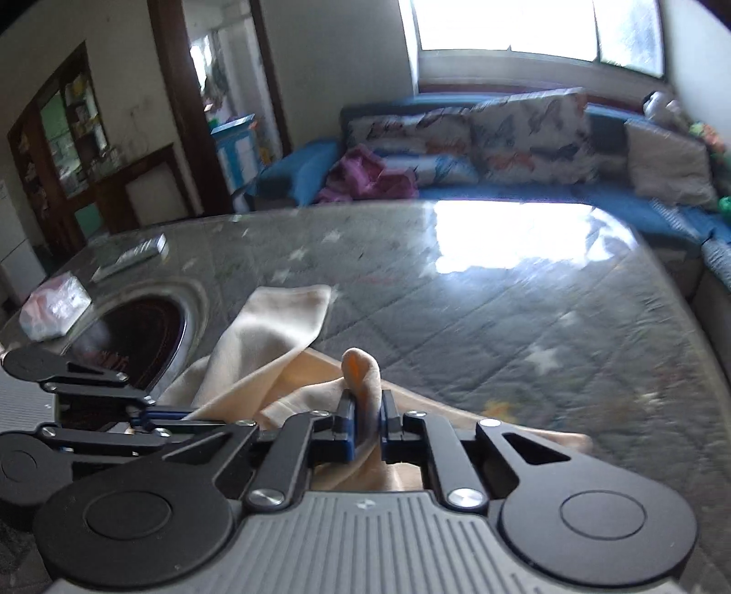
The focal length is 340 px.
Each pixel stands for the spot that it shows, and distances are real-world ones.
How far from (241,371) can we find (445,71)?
2.40 metres

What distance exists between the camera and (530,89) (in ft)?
5.11

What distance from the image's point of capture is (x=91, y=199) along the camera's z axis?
1537 mm

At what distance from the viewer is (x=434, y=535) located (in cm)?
4.8

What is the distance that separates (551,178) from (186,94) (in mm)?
2301

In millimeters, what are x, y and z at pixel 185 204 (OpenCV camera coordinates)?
(-1338, -837, 2156)

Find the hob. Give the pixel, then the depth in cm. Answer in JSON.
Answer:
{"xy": [137, 333], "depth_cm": 33.2}

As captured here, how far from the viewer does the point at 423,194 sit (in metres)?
1.32

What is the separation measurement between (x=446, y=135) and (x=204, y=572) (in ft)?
5.58

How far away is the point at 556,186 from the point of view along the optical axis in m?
1.29

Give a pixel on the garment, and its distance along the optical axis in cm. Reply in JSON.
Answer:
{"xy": [274, 329], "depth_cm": 25.5}

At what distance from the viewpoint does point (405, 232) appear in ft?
1.30

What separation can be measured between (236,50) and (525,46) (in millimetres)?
3084

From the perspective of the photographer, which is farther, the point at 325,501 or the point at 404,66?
the point at 404,66

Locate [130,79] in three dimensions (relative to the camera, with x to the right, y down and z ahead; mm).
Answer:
(-1694, -1708, 1524)

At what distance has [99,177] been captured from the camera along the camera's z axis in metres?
1.73

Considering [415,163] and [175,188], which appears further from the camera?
[175,188]

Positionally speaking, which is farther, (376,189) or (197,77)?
(197,77)

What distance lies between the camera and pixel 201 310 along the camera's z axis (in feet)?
1.12
